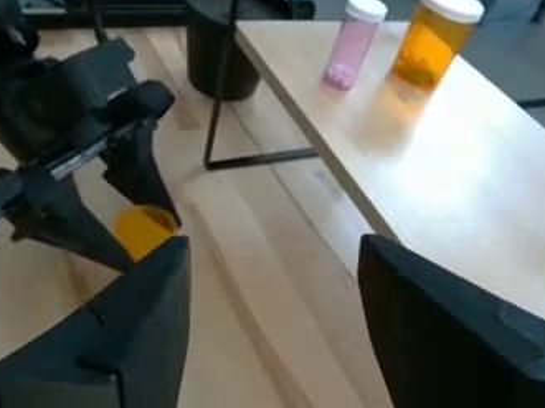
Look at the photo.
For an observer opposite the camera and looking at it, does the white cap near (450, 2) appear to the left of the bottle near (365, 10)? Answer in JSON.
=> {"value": "yes"}
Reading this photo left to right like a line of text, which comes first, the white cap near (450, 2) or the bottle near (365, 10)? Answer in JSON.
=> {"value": "the bottle"}
